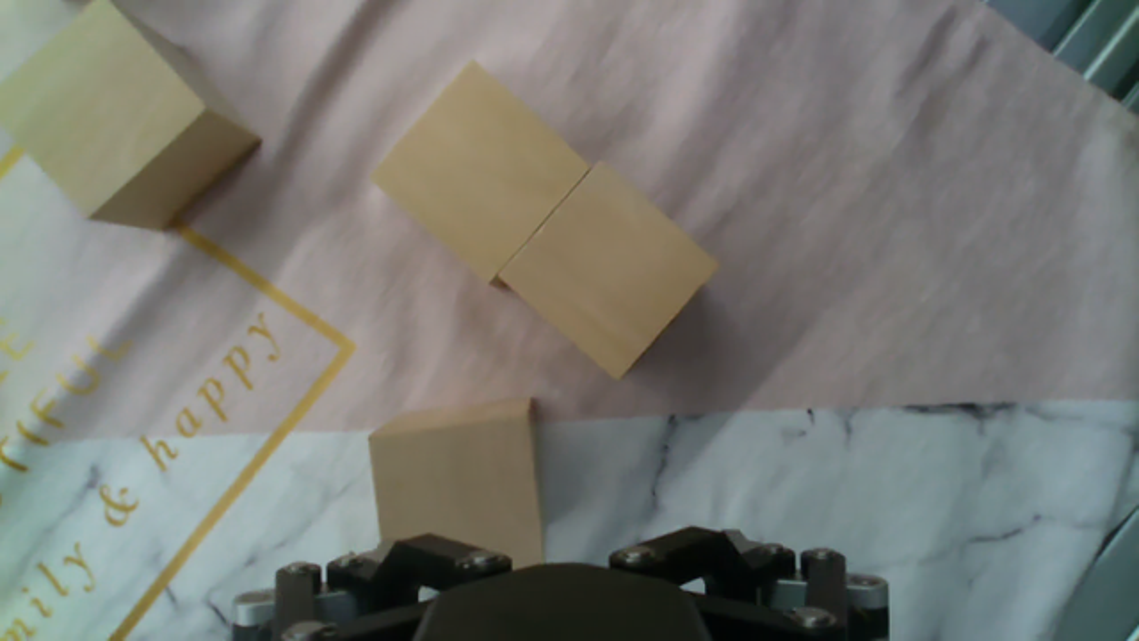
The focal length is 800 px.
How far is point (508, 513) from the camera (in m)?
0.297
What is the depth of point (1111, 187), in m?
0.360
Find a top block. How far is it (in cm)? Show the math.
Pixel: (481, 170)
Endpoints: (421, 118), (539, 224)
Apparent size = sqrt((539 - 421)^2 + (224 - 118)^2) = 159 px
Actual size: about 5.9 cm
Depth = focal length * actual size / apparent size = 800 * 5.9 / 159 = 29.7 cm
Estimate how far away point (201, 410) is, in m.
0.353
